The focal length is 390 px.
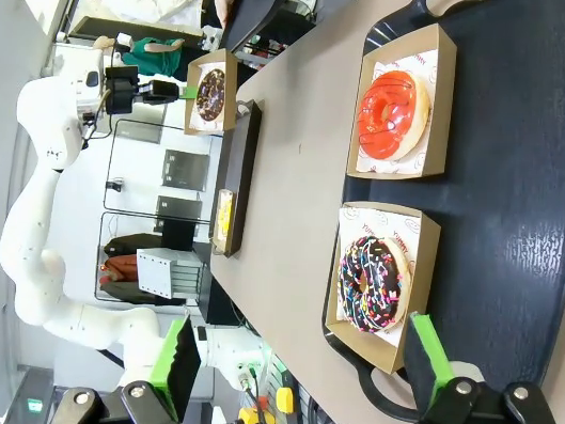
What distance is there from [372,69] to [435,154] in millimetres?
149

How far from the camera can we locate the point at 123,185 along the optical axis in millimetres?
4341

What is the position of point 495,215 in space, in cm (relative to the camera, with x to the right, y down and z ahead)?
(16.5, 0.2, 27.0)

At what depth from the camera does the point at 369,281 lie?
0.354m

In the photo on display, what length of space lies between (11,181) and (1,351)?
1.900 meters

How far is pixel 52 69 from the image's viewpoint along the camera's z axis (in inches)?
164.66

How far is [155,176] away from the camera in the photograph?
14.719 feet

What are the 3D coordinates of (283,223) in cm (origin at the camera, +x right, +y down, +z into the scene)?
(0.2, 2.1, 68.1)

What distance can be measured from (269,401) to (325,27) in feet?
2.960

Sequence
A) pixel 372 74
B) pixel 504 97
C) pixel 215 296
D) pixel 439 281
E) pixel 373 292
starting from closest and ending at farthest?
pixel 504 97 → pixel 439 281 → pixel 373 292 → pixel 372 74 → pixel 215 296

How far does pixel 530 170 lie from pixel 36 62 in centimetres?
503.6

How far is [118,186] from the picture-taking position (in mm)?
4308

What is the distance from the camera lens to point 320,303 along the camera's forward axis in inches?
20.52

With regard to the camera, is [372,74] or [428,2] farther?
[372,74]

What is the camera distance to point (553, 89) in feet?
0.734

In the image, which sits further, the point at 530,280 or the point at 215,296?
the point at 215,296

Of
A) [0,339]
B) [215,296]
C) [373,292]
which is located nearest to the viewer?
[373,292]

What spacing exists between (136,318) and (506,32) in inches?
42.13

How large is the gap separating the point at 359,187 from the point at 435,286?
0.524ft

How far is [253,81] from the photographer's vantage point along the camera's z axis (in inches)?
40.45

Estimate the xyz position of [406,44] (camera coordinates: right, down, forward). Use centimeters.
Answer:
(12.6, -17.2, 35.8)

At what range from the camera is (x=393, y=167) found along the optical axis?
0.367 meters

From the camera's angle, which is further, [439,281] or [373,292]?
[373,292]
